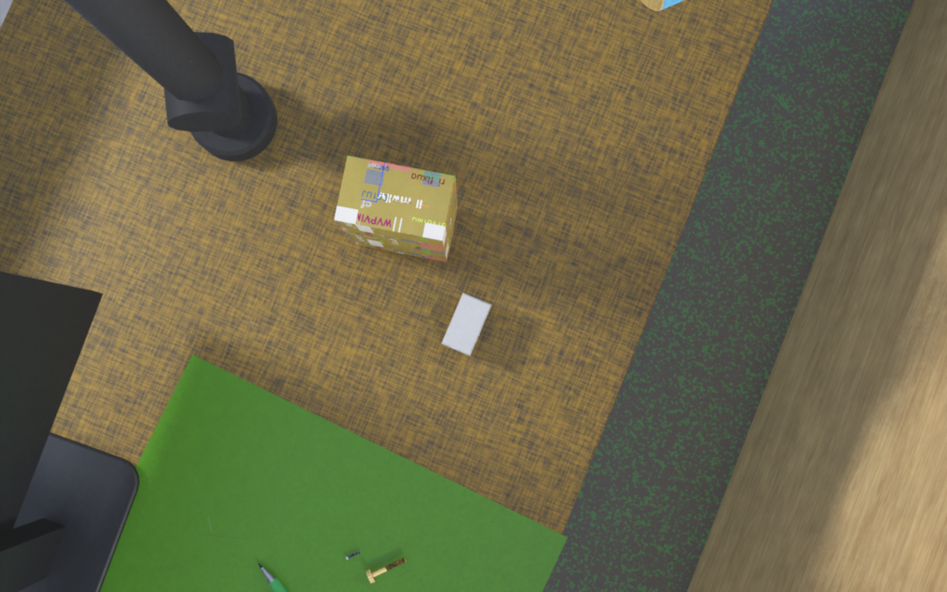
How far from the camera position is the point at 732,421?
171.7 centimetres

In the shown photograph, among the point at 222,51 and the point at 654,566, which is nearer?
the point at 222,51

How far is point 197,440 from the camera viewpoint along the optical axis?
1022 mm

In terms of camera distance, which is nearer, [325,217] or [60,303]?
[60,303]

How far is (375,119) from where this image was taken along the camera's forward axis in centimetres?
104.9

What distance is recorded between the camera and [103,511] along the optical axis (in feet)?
3.30

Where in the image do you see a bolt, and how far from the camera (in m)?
(383, 570), 1.003 m

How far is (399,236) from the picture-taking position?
0.89 metres

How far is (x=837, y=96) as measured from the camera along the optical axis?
69.33 inches

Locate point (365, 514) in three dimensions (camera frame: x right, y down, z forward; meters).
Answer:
(-0.112, 0.227, 1.017)

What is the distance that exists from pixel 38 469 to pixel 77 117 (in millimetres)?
373

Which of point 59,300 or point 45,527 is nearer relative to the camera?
point 59,300

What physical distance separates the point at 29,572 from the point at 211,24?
591mm

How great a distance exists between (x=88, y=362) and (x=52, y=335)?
0.506ft

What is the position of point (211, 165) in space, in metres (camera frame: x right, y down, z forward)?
(-0.279, -0.140, 1.045)

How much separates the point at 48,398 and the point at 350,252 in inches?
12.86

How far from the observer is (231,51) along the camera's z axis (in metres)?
0.91

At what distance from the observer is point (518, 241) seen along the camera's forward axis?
1.04 metres
